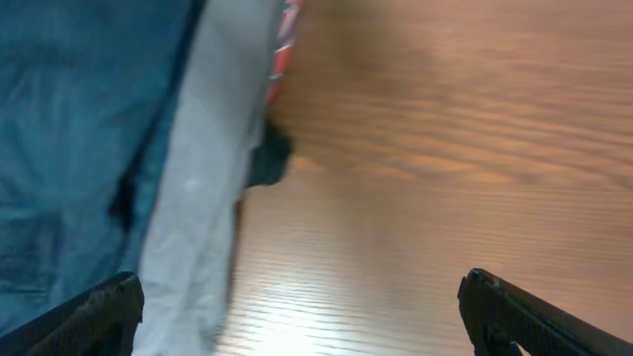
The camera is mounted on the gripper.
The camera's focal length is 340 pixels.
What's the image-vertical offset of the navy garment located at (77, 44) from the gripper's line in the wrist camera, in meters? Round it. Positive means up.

+0.04

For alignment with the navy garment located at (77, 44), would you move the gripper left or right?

left

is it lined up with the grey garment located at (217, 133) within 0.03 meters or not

no

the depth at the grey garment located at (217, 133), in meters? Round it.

0.26

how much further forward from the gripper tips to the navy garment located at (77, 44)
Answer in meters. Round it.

0.22

